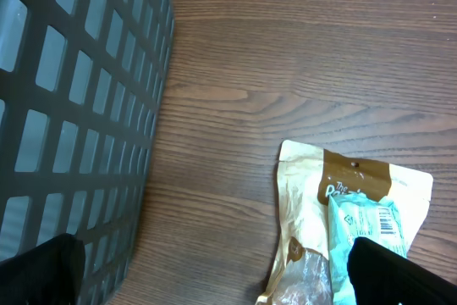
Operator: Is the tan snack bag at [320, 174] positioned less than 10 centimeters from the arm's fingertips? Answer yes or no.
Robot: No.
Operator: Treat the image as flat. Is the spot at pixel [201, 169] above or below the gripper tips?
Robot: Above.
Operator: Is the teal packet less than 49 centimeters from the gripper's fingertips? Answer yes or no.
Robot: Yes.
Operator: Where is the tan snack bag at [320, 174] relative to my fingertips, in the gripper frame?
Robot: 10.9 centimeters to the right; 6.6 centimeters down; 16.5 centimeters forward.
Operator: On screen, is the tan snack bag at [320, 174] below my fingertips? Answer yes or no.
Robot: No.
